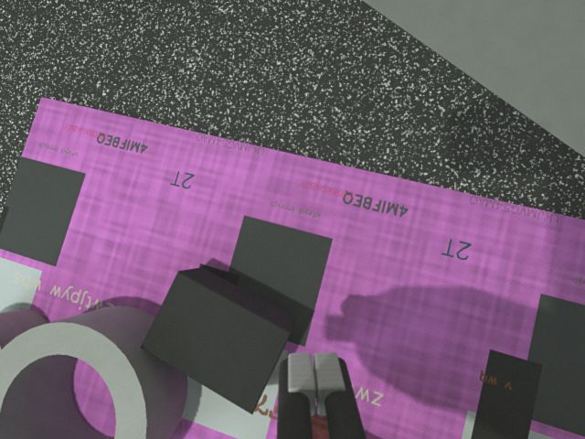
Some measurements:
Between the spot at pixel column 580, row 83 and the spot at pixel column 131, row 319, which is nearer the lens?

The spot at pixel column 131, row 319.

Between the box at column 219, row 336 and the spot at pixel column 22, row 112, which is nearer the lens?

The box at column 219, row 336.

Between the spot at pixel column 4, row 197 and the spot at pixel column 554, row 283, which is nearer the lens?

The spot at pixel column 554, row 283.

What is the true 3D distance from the spot at pixel column 22, row 112 to the box at column 219, row 336? Roughly is fine.

roughly 27 cm

please estimate depth for the spot at pixel column 111, row 101
Roughly is fine.

The camera is 24 cm from the spot at pixel column 111, row 101.

what depth is the spot at pixel column 228, row 269 at
Roughly is fine.

About 21 cm from the camera.

